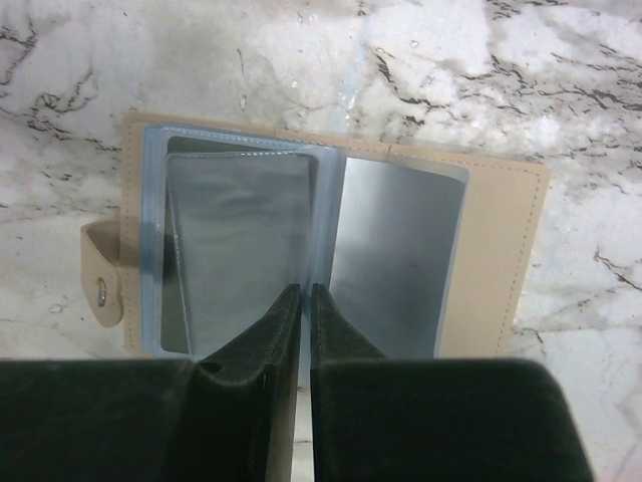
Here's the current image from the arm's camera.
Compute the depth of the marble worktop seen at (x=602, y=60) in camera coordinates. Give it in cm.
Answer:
13.4
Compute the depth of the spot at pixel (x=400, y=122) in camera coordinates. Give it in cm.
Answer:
14.4
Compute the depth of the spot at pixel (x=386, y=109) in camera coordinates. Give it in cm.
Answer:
14.3
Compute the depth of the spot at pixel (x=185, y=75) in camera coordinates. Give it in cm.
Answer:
14.6
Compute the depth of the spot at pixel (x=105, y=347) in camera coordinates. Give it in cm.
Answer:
17.8
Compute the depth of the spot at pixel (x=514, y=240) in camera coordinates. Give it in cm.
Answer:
15.0
